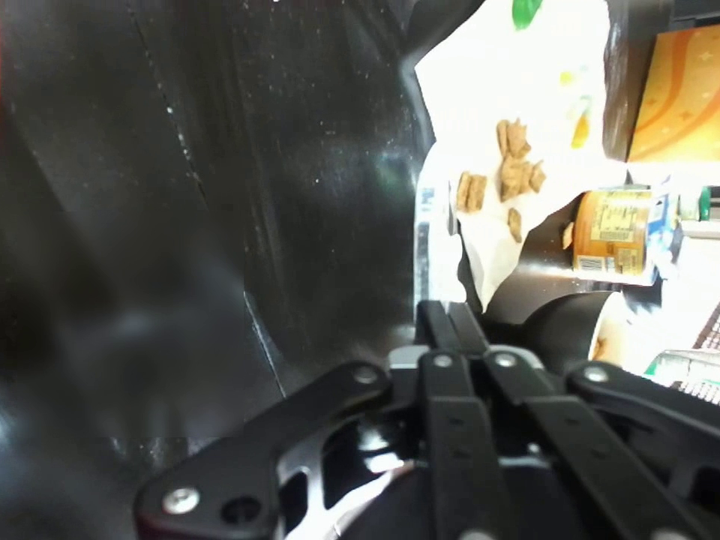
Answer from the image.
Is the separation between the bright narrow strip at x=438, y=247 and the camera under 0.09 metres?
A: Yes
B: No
B
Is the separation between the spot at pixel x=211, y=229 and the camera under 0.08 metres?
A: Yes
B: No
B
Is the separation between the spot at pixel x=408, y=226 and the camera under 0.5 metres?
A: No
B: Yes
B
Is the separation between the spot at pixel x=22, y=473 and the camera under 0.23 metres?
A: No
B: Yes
B
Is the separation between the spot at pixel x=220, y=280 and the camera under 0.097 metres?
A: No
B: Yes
A
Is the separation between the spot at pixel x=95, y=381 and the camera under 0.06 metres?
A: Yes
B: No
B
